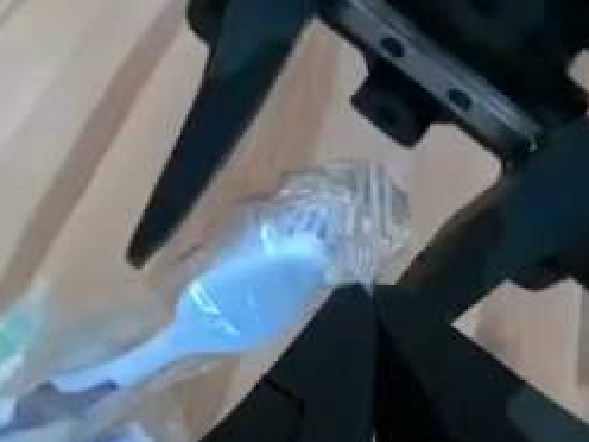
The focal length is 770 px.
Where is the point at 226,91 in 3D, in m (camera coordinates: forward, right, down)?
(0.154, -0.014, -0.026)

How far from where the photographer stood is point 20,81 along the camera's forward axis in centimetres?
36.9

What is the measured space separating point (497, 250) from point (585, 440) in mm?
96

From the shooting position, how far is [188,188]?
5.85 inches

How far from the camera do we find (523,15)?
0.559ft

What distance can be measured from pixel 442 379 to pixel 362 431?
0.043 ft

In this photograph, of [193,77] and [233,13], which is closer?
[233,13]

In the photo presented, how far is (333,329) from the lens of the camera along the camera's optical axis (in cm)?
8.9

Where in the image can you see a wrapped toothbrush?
[248, 281]

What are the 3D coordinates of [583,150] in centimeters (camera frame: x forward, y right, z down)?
(15.8, 6.0, -1.5)

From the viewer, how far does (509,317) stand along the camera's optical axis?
0.33 m

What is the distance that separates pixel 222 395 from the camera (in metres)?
0.29

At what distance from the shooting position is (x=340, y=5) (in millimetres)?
181

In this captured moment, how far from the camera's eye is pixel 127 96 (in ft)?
1.22

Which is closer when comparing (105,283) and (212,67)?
(212,67)

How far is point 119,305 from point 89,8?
0.18 metres

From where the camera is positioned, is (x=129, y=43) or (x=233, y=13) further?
(x=129, y=43)
